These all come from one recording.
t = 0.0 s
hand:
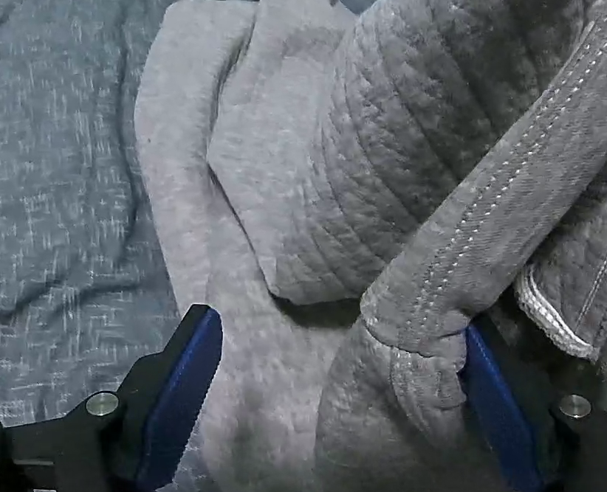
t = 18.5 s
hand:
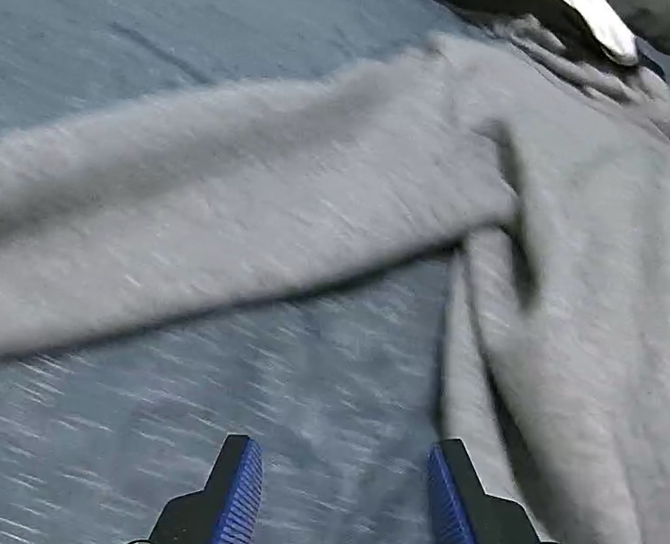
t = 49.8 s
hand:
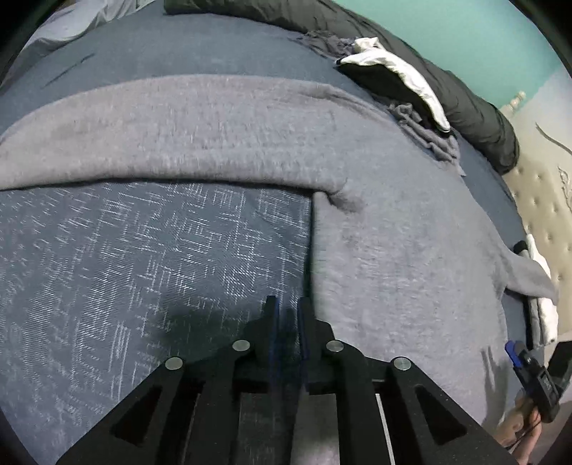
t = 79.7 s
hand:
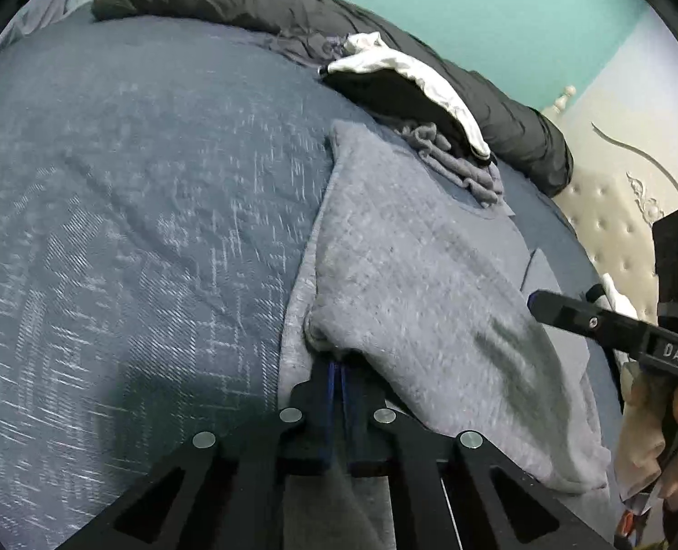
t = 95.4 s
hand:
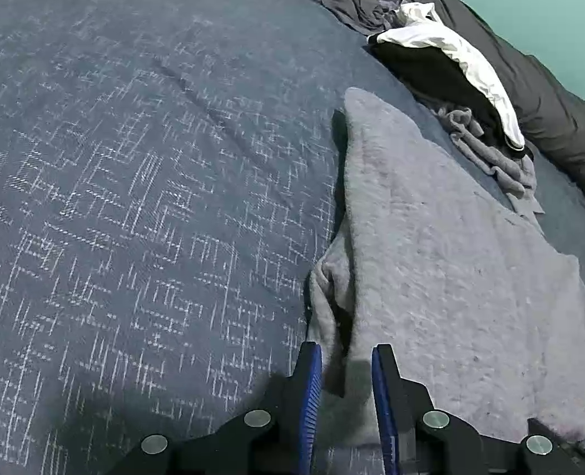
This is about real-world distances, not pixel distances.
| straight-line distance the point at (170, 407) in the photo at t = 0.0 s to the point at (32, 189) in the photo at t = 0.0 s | 26.5 cm |
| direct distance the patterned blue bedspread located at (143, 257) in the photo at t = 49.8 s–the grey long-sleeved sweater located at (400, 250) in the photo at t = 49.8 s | 21.6 cm |
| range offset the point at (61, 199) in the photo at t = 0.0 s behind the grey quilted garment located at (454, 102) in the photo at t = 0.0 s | 18.8 cm |
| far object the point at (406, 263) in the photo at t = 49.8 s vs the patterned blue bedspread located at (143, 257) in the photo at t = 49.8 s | The point at (406, 263) in the photo at t = 49.8 s |
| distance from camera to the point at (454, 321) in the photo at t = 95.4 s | 19.4 cm |
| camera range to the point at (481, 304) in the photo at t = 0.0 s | 9.4 cm |
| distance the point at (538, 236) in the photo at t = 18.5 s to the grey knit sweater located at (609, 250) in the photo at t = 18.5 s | 10.2 cm |
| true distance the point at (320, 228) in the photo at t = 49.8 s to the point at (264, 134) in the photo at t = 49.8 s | 9.6 cm |
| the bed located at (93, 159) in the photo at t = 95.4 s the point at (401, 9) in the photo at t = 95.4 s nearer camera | The bed located at (93, 159) in the photo at t = 95.4 s |
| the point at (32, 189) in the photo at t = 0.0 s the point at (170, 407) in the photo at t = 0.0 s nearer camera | The point at (170, 407) in the photo at t = 0.0 s |
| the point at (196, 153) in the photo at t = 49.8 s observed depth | 14.8 cm |
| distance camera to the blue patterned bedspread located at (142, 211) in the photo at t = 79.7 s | 12.2 cm |
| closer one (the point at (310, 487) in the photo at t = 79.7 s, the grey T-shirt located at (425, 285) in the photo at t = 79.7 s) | The point at (310, 487) in the photo at t = 79.7 s |
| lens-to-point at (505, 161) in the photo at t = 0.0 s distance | 8.0 cm |
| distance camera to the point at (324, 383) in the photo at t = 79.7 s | 9.8 cm |
